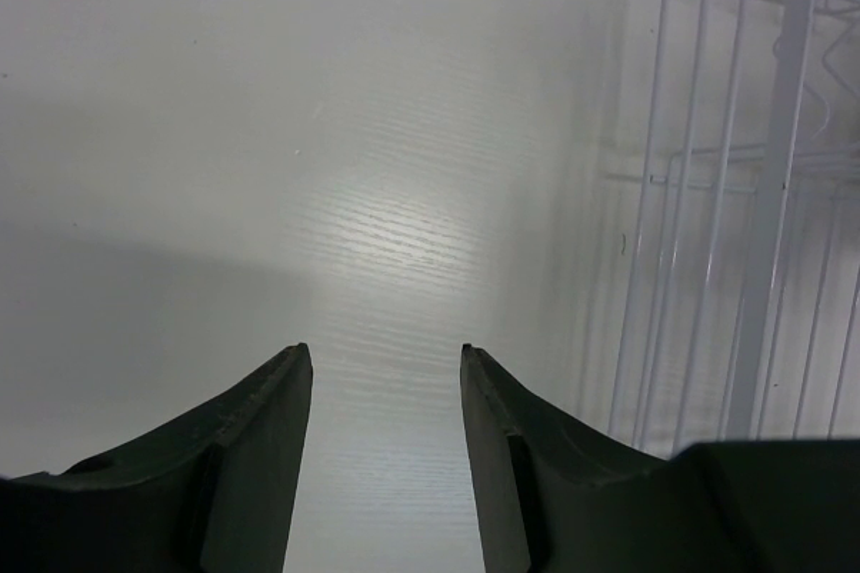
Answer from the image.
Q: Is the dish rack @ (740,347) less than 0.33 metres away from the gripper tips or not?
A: Yes
